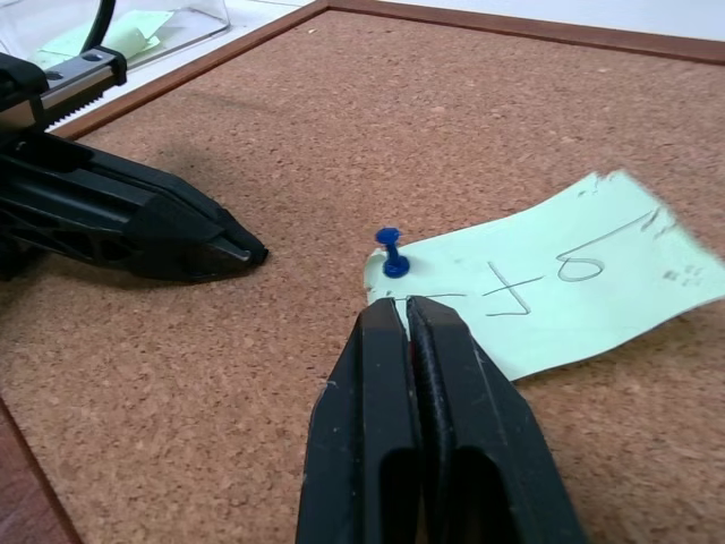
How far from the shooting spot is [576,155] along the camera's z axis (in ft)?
0.499

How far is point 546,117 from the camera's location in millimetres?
171

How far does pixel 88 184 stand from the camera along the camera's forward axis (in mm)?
126

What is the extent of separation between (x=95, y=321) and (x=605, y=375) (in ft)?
0.447

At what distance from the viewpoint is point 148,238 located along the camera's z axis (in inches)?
4.89

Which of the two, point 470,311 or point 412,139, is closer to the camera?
point 470,311

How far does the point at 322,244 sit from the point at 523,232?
60 mm

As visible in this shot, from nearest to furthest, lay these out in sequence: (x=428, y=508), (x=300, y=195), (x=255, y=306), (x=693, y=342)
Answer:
1. (x=428, y=508)
2. (x=693, y=342)
3. (x=255, y=306)
4. (x=300, y=195)

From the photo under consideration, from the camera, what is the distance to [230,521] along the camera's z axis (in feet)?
0.288

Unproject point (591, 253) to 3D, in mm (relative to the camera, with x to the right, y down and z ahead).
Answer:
(61, -5, 114)

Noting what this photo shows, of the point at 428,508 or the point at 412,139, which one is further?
the point at 412,139

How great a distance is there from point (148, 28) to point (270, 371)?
0.331 m

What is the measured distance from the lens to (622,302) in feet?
0.340

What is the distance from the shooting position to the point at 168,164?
0.186 metres

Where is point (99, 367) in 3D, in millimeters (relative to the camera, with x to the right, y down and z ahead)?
(-69, 25, 118)

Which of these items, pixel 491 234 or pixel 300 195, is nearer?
pixel 491 234

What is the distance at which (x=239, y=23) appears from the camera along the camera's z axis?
0.345m

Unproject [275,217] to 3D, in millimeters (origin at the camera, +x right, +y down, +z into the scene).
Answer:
(-28, -19, 151)

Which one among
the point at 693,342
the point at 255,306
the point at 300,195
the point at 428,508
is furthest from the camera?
the point at 300,195

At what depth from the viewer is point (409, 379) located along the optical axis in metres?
0.069

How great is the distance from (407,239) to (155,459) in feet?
0.287

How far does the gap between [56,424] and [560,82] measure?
21.5 cm

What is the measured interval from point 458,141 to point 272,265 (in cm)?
8.6
